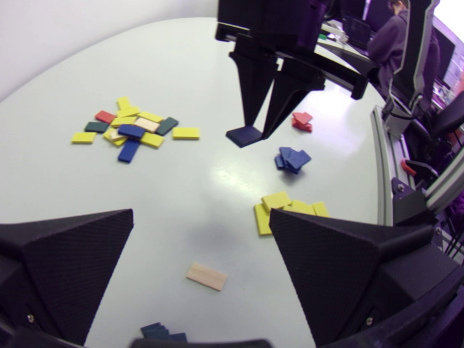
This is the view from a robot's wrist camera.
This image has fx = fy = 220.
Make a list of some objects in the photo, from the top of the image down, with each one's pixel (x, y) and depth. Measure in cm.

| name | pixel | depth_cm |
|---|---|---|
| yellow block | [123, 102] | 39.5 |
| yellow block | [131, 111] | 37.7 |
| red block | [103, 116] | 36.6 |
| yellow block | [117, 122] | 35.2 |
| yellow block | [185, 133] | 34.6 |
| yellow block | [78, 137] | 32.8 |
| yellow block | [154, 140] | 33.3 |
| yellow block | [281, 199] | 27.2 |
| yellow block | [320, 210] | 26.6 |
| yellow block | [262, 216] | 25.9 |
| beige wooden block | [206, 276] | 21.0 |

